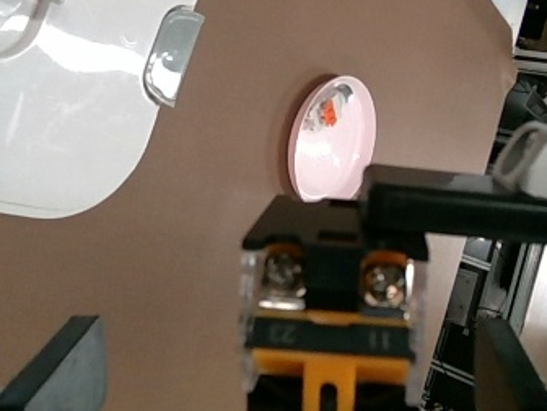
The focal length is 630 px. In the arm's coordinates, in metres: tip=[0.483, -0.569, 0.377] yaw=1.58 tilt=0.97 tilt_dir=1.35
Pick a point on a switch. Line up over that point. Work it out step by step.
Switch: pixel (324, 361)
Going straight down, the gripper lands at: (289, 353)
Error right in the picture: about -0.006 m, after correcting for the viewing angle (in raw pixels, the point is right of the landing spot)
Error up in the picture: about 0.008 m
Picture right, in the arm's axes = (cos(yaw), sin(yaw)) = (cos(1.58), sin(1.58)) = (-0.009, 1.000)
Picture up, in the arm's axes = (-sin(yaw), cos(yaw)) = (-1.000, -0.009)
Move = error right * picture right + error up * picture up = -0.006 * (-0.009, 1.000) + 0.008 * (-1.000, -0.009) = (-0.008, -0.006) m
New position = tip + move = (0.483, -0.569) + (-0.008, -0.006) = (0.475, -0.575) m
Distance to move = sqrt((-0.008)^2 + (-0.006)^2) = 0.010 m
Lined up before moving (within 0.02 m)? 0.010 < 0.02, so yes
